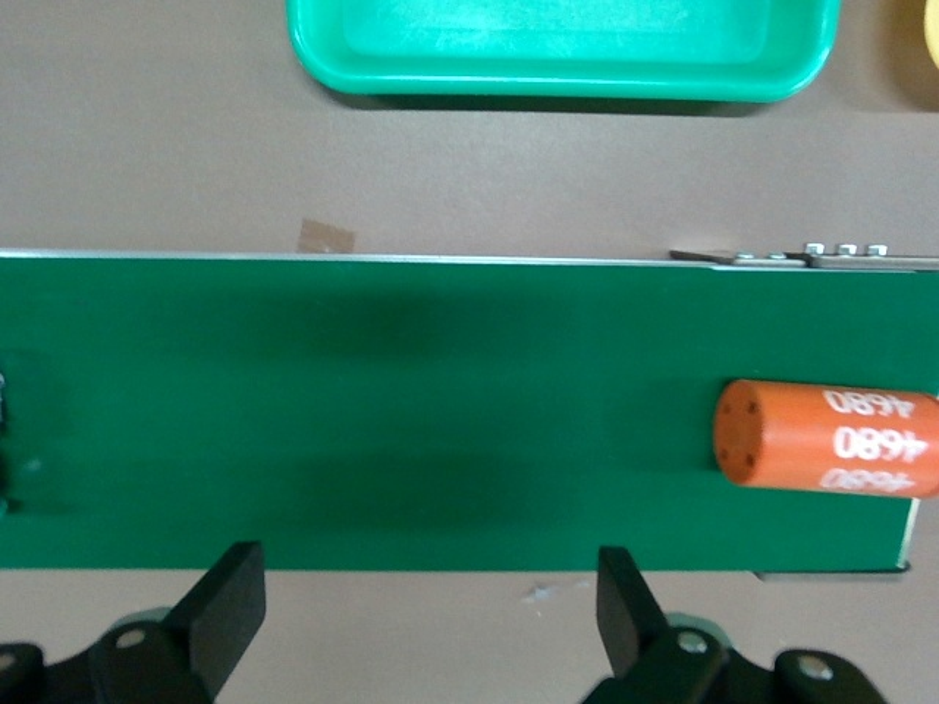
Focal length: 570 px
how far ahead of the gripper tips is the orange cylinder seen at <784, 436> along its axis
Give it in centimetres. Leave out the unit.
5.9
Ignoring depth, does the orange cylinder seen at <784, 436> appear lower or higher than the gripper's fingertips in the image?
higher
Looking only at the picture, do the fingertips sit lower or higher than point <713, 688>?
higher
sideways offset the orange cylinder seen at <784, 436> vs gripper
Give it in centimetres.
right by 13.3
